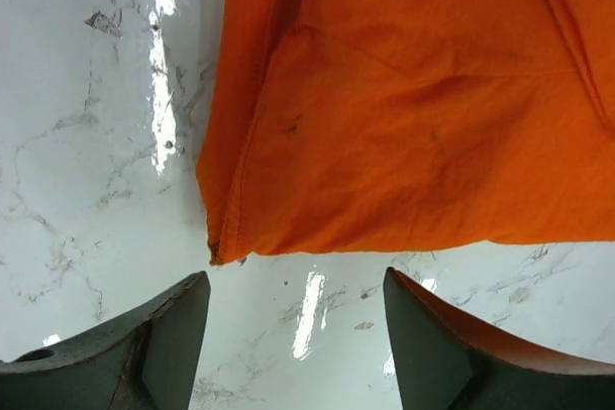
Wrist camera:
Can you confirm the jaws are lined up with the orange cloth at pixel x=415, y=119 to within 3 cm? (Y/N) N
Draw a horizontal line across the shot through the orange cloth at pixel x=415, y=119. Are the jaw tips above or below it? below
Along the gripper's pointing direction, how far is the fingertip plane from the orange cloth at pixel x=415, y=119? 5.1 cm
